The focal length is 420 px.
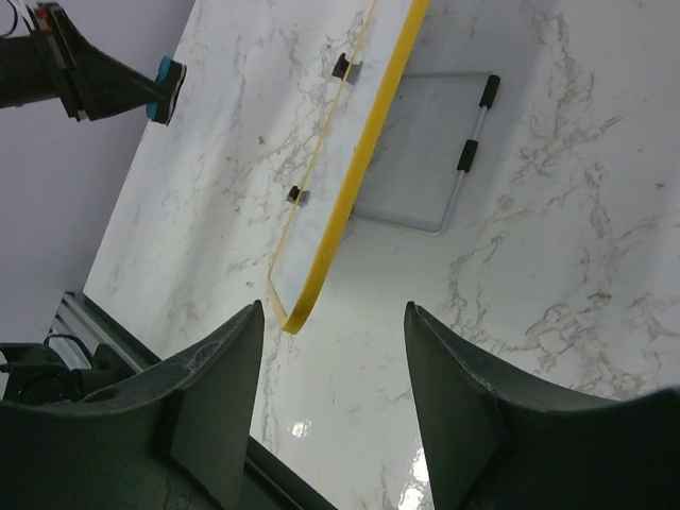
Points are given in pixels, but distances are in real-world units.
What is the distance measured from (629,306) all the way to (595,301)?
0.02 metres

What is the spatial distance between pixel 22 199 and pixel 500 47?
0.76 metres

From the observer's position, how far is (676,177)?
0.26 m

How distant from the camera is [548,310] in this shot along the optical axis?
286 mm

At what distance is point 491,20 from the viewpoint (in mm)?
371

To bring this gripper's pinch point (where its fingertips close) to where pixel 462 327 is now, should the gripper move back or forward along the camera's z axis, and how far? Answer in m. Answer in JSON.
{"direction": "forward", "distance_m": 0.170}

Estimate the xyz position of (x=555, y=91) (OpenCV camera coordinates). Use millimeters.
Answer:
(170, -128, 322)

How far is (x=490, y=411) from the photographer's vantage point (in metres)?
0.07

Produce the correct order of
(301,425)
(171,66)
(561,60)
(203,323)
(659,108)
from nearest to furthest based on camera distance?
(659,108)
(561,60)
(301,425)
(171,66)
(203,323)

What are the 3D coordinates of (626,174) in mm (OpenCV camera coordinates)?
(196, -55, 279)

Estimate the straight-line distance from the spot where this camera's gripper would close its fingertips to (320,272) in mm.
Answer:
15

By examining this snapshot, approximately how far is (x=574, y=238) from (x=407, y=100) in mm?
207

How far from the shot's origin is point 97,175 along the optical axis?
2.501ft

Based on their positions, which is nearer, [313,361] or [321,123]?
[313,361]

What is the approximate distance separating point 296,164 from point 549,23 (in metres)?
0.28

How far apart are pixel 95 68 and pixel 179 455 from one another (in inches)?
17.39

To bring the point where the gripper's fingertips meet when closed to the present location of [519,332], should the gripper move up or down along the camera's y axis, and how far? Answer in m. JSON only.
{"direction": "down", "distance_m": 0.034}

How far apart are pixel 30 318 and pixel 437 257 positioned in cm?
76.3

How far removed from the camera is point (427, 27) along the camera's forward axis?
1.355ft

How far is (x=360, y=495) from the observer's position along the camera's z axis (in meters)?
0.33

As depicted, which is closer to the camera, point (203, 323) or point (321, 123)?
point (321, 123)

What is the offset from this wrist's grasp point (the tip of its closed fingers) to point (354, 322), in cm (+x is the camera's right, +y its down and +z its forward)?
(1.7, 4.0, 22.9)

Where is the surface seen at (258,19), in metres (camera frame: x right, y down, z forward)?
(-0.117, -0.349, 0.608)

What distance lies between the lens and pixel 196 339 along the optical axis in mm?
508

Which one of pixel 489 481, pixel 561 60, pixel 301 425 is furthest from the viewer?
pixel 301 425

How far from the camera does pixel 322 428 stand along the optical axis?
1.214 ft

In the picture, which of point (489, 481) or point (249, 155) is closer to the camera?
point (489, 481)
